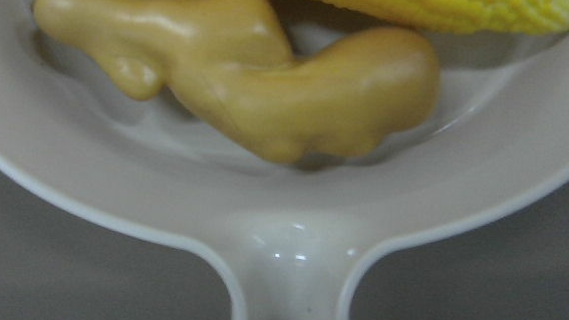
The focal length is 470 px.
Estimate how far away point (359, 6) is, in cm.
15.3
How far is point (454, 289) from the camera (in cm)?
20.8
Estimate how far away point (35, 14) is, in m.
0.16
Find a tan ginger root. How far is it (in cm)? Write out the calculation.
Pixel: (218, 46)
Endpoints: (36, 3), (422, 121)
Size in pixels = sqrt((422 - 36)^2 + (121 - 3)^2) = 404 px
Real size: about 13.4 cm
Depth = focal length * real size / size in pixels = 470 * 13.4 / 404 = 15.6 cm
